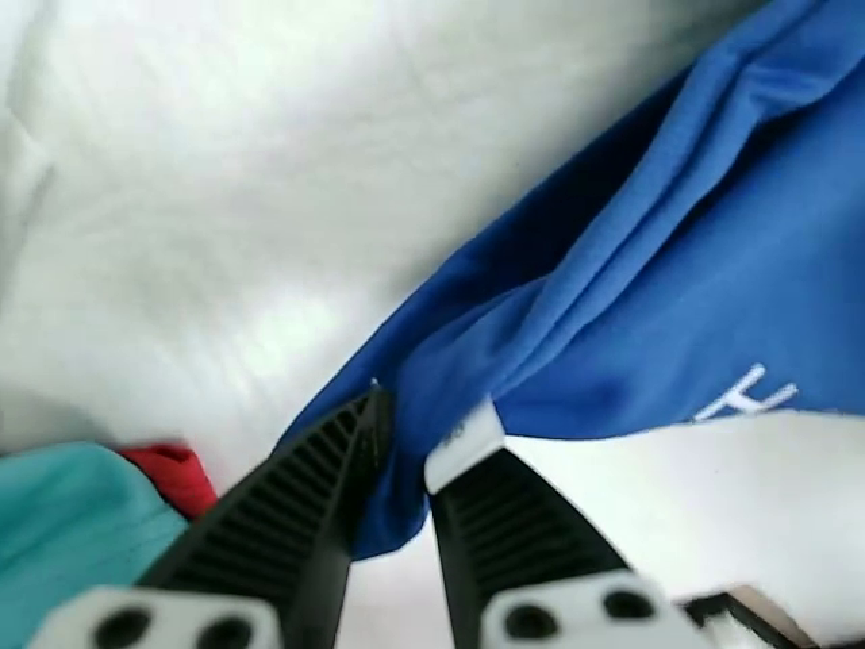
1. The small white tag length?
It measures roughly 18 mm.
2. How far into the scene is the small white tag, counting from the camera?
Close to 107 mm.
